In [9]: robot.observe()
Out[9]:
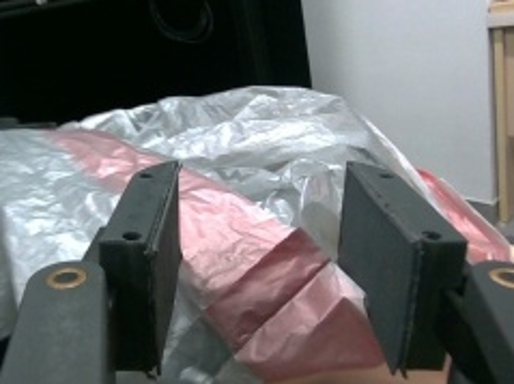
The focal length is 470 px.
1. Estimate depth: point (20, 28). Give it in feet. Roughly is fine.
In this image, the depth of point (20, 28) is roughly 4 feet.
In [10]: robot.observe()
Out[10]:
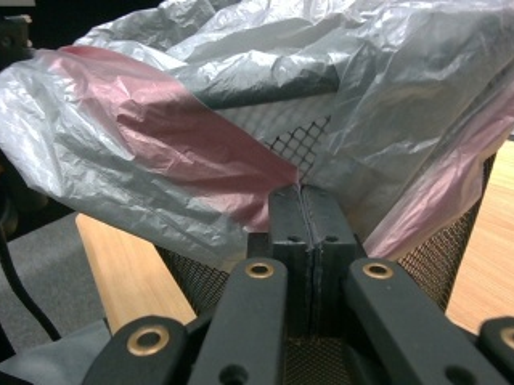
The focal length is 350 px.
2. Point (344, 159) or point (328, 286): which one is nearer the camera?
In this photo, of point (344, 159) and point (328, 286), the one closer to the camera is point (328, 286).
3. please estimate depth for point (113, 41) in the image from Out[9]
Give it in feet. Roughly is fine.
From the lens, point (113, 41) in the image from Out[9] is about 5 feet away.
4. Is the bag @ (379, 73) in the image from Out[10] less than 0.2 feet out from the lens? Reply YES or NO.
NO
